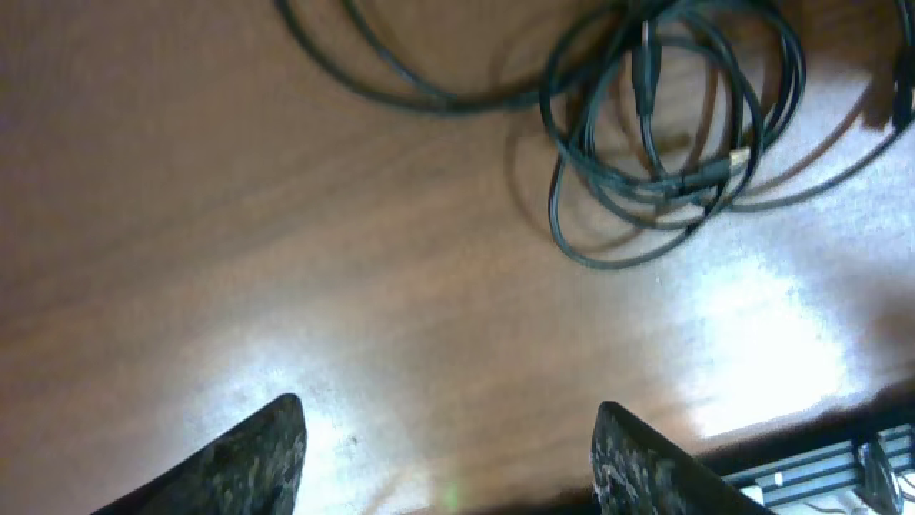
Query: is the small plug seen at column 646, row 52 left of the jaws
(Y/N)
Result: N
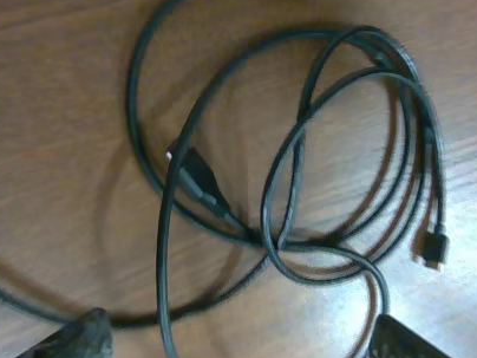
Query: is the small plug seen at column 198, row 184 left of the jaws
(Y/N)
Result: Y
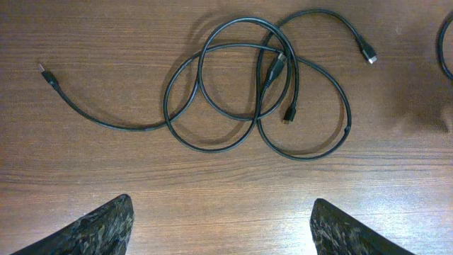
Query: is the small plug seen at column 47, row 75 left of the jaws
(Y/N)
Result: Y
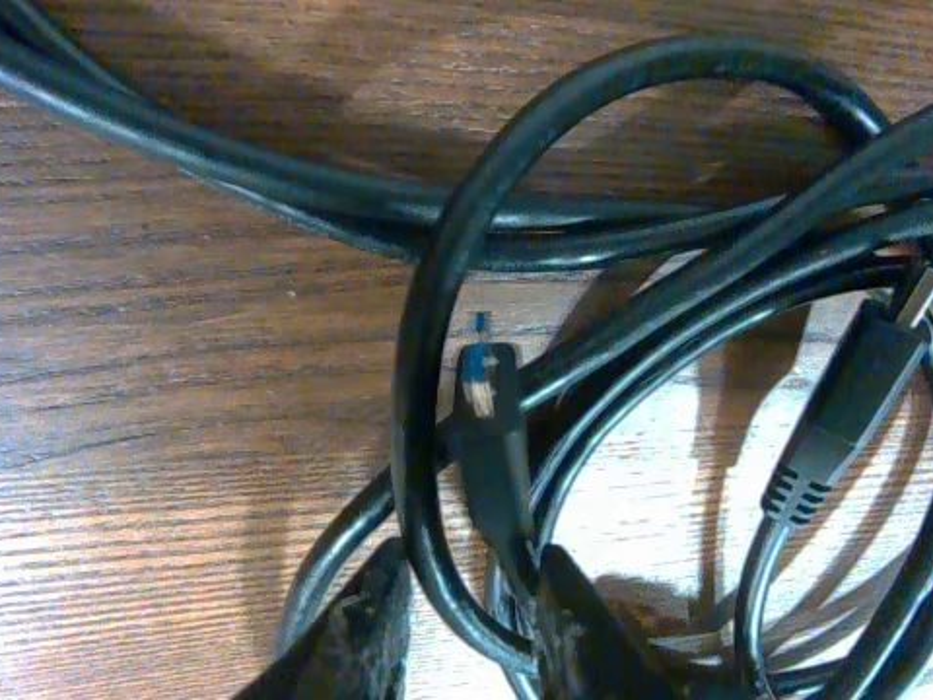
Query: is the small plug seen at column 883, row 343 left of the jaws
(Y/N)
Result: N
